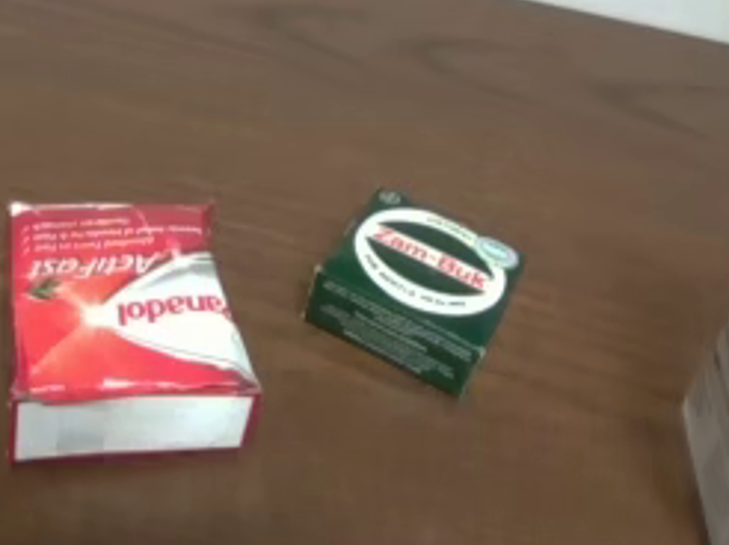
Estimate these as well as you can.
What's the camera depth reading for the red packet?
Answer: 26.7 cm
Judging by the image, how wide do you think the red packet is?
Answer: 6.3 cm
